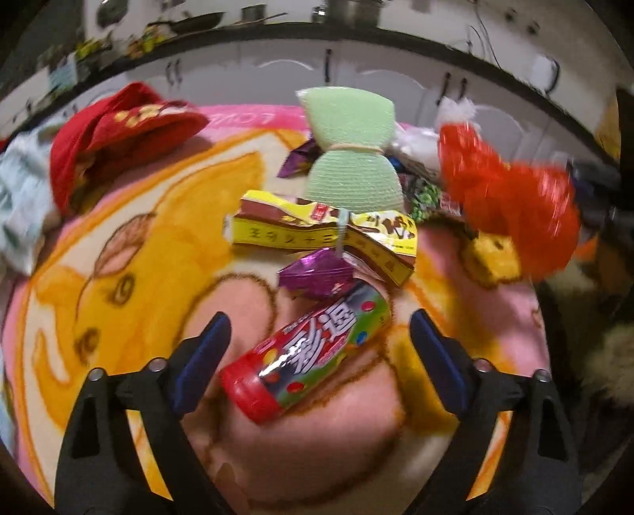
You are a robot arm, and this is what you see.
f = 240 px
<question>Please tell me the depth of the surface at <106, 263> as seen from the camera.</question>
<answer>15.1 centimetres, roughly.</answer>
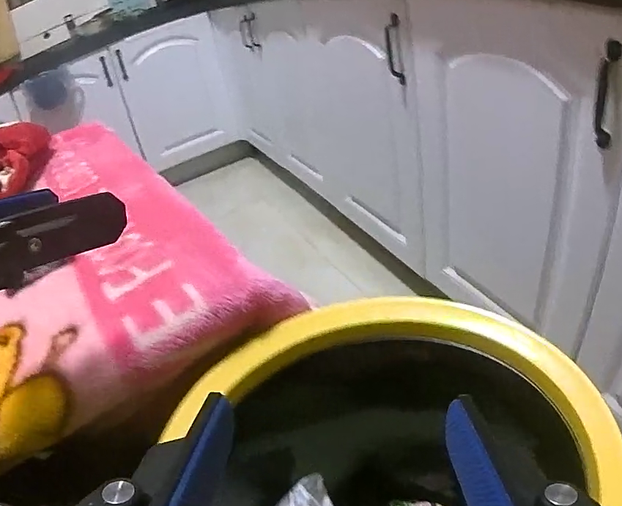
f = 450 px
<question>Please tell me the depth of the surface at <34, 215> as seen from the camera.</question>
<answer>12.6 centimetres, roughly.</answer>
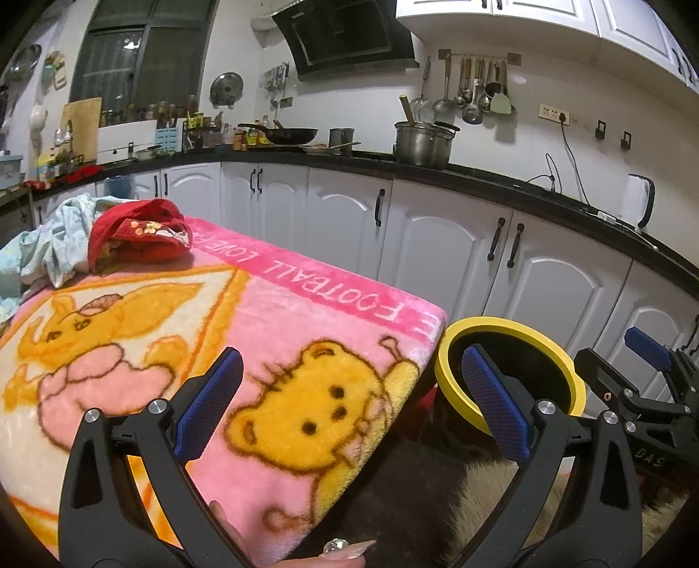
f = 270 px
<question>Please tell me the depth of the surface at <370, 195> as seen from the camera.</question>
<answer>88.5 centimetres, roughly.</answer>
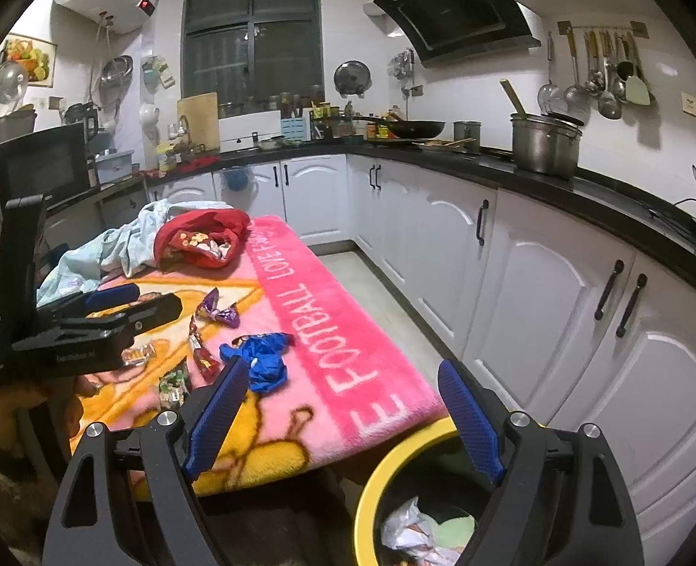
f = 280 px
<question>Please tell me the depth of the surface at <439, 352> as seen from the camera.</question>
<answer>108.0 centimetres, roughly.</answer>
